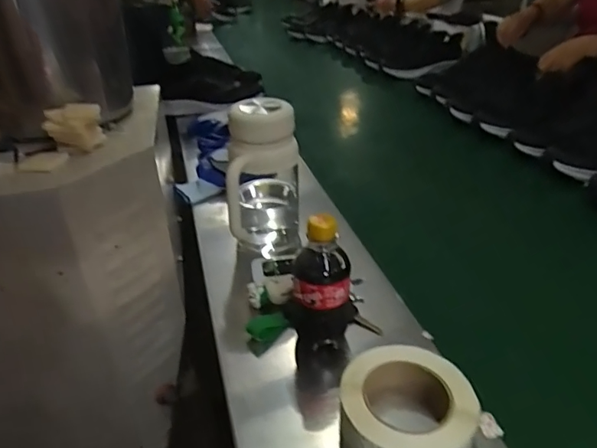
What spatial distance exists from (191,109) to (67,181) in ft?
2.504

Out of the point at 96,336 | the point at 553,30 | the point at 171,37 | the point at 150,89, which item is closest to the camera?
the point at 96,336

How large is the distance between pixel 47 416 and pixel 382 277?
53.9 cm

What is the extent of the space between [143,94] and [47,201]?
1.119 feet

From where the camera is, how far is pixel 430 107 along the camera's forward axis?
1.268 metres

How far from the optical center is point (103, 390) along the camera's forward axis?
70.7 centimetres

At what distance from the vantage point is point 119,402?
72.6cm

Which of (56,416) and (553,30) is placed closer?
(56,416)

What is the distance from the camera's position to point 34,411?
0.690 meters

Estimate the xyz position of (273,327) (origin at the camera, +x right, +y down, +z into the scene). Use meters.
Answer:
(-0.030, 0.122, 0.561)

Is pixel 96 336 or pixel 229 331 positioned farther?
pixel 229 331

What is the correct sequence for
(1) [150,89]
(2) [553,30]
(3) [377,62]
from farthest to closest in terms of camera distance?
(2) [553,30], (3) [377,62], (1) [150,89]

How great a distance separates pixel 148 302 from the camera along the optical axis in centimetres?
67.9

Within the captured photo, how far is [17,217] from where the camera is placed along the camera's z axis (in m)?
0.508

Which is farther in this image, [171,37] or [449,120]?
[171,37]

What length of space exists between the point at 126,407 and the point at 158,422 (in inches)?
2.88

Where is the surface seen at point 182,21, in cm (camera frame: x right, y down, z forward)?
(-53.2, -92.4, 218.5)

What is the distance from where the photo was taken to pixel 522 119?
1100mm

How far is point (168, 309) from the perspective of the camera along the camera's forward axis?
2.328 feet

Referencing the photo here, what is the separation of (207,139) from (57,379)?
56.4cm

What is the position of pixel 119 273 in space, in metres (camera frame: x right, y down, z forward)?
(-0.236, 0.066, 0.622)

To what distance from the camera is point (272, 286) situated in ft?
1.958

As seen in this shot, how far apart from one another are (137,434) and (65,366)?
17.6 centimetres
